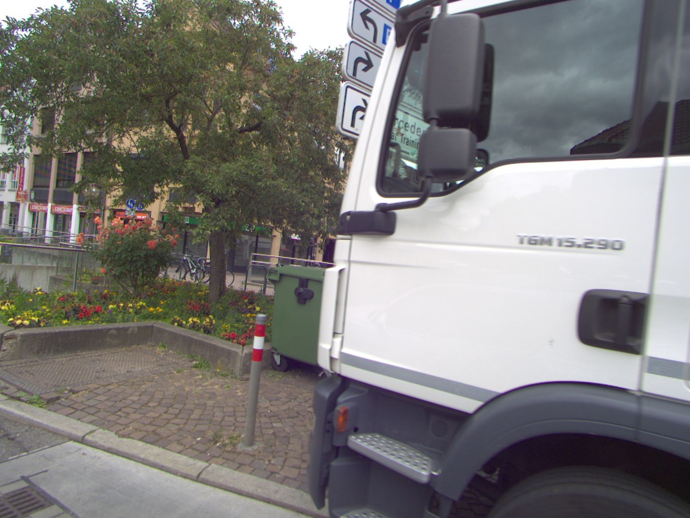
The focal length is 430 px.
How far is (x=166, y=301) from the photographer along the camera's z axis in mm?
7921

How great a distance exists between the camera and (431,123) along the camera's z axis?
1492 mm

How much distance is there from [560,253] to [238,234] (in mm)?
11690

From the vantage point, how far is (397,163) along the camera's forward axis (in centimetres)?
184

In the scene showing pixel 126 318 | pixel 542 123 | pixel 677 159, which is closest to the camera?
pixel 677 159

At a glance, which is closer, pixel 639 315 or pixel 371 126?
pixel 639 315

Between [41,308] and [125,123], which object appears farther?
[41,308]

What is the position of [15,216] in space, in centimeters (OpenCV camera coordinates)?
(-3343, -412, 4326)

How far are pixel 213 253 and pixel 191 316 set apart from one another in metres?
2.23

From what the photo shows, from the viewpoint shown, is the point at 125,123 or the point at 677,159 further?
the point at 125,123

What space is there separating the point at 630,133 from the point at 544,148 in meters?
0.25

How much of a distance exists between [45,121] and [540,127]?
8.72m

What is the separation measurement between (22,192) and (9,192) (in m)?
10.1

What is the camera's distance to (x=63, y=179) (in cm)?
2981

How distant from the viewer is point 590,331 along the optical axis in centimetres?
133

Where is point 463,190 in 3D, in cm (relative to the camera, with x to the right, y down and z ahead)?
(44, -24, 158)

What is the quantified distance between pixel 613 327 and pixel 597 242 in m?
0.26

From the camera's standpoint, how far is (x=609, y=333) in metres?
1.33

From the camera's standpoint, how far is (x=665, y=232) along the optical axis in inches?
52.5

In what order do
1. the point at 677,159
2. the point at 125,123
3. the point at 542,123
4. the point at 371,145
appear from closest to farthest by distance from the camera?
1. the point at 677,159
2. the point at 542,123
3. the point at 371,145
4. the point at 125,123

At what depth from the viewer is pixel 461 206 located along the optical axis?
157 cm

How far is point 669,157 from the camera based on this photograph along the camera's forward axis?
1320mm

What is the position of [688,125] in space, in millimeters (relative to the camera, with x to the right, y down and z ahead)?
(1038, -389, 1301)
